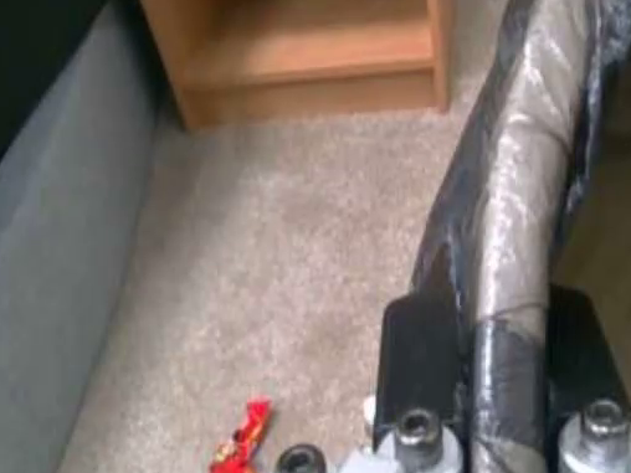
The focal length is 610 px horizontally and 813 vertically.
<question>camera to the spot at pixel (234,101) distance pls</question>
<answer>35.2 in</answer>
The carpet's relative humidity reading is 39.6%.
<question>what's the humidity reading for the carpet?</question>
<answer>The carpet's relative humidity reading is 39.6%.</answer>
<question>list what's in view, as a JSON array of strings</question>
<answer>["wooden furniture with open shelf", "carpet", "grey panel", "red wrapper", "plastic-wrapped tube", "black brackets", "metal bolts"]</answer>
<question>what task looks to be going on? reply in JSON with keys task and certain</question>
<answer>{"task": "possibly picking up the small red item from the carpet", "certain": false}</answer>
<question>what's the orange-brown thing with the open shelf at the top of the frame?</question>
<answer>a piece of wooden furniture</answer>
